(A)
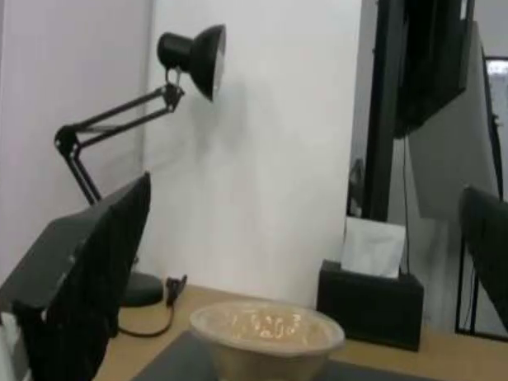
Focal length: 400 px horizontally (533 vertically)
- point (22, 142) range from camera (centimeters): 107.7
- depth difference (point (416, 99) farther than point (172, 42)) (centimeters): 16.7
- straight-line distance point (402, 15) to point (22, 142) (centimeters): 101.4
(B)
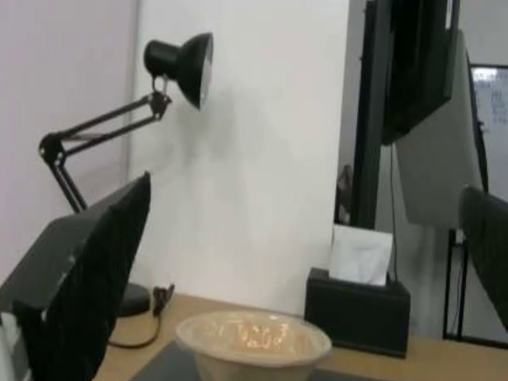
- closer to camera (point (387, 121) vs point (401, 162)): point (387, 121)
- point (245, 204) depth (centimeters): 97.7
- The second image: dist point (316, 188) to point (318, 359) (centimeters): 47.4
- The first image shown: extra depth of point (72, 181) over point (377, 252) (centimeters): 22.5
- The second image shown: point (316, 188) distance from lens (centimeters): 94.6
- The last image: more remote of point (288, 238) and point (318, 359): point (288, 238)
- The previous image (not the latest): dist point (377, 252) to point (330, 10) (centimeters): 43.8
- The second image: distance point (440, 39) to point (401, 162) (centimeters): 130.4
